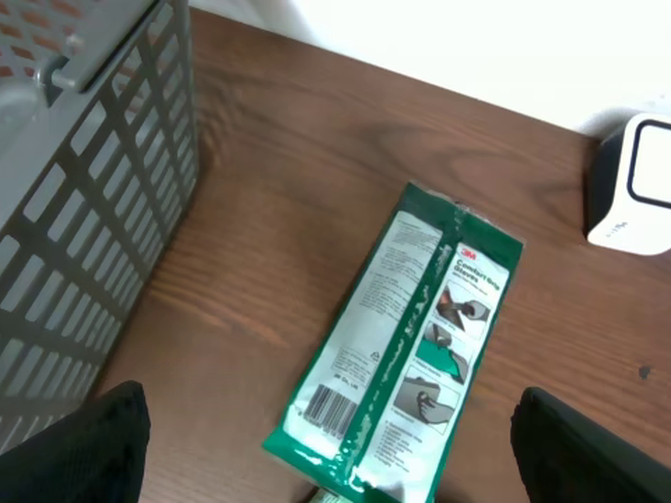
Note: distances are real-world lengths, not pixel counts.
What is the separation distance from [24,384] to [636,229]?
52.4 cm

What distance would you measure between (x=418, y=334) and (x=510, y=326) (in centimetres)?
10.4

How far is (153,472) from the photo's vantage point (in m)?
0.363

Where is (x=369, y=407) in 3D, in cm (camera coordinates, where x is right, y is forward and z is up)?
(2.8, 37.1, -12.7)

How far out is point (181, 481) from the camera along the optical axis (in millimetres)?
363

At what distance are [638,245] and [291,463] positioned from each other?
411 mm

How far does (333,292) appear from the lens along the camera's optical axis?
1.428 ft

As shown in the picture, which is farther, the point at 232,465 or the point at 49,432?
the point at 232,465

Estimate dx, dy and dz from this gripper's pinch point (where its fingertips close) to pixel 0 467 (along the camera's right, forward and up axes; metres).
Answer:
(-0.044, -0.034, 0.004)

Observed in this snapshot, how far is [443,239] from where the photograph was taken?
45.7 cm

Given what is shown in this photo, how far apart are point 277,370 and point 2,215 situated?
286mm

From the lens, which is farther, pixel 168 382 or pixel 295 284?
pixel 295 284

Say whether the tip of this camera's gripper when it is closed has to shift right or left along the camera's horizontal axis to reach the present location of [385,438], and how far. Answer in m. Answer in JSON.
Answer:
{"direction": "right", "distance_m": 0.041}

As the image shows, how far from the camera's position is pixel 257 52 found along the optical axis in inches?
20.88

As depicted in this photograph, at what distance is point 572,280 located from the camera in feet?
1.545

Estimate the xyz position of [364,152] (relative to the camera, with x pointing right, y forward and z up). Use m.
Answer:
(0.031, 0.498, 0.108)

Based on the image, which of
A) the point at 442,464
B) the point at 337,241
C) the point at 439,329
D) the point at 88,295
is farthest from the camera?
the point at 337,241

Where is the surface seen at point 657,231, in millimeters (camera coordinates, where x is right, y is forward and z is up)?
(323, 452, 20)

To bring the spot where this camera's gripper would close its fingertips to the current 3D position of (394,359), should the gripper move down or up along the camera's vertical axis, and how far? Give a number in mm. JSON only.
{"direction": "down", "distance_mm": 60}

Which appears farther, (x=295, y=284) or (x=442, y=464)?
(x=295, y=284)

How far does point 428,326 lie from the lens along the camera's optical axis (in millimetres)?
413

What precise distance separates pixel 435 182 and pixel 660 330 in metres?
0.276

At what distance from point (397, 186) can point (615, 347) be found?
0.272 metres

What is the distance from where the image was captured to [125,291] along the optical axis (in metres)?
0.338

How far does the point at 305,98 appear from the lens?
0.514m

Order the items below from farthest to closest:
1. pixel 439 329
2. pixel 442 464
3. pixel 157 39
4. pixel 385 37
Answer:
pixel 385 37 → pixel 439 329 → pixel 442 464 → pixel 157 39

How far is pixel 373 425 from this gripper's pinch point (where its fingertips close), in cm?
29.2
